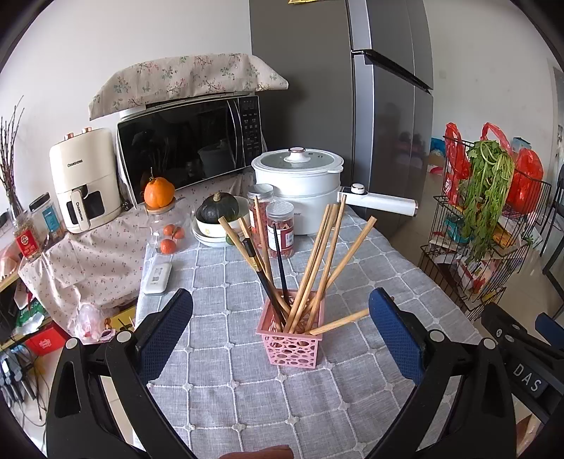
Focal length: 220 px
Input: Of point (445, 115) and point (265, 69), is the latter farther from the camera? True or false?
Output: False
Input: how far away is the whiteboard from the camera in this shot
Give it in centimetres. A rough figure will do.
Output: Not found
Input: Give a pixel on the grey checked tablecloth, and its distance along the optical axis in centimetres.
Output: (247, 388), 24 centimetres
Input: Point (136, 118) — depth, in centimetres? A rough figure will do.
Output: 40 centimetres
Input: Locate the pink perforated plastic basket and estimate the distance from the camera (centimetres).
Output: (293, 348), 24 centimetres
